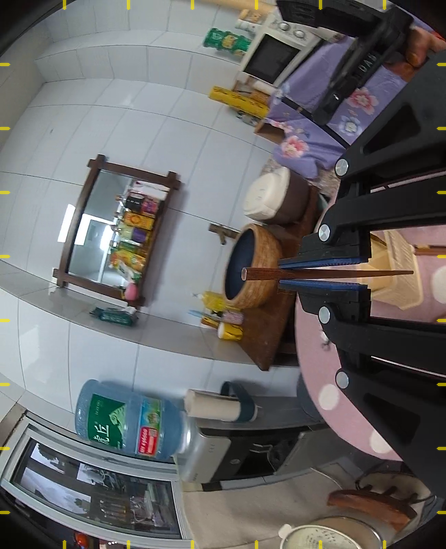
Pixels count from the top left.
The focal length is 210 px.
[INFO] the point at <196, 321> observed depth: 1.156 m
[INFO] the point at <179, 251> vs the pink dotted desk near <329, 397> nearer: The pink dotted desk near <329, 397>
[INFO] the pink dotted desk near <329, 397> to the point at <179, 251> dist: 0.966 m
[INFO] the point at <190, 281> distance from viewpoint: 1.135 m
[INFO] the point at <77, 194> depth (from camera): 0.907 m
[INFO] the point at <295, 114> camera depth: 0.857 m
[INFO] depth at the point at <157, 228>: 0.977 m
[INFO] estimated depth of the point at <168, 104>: 0.994 m
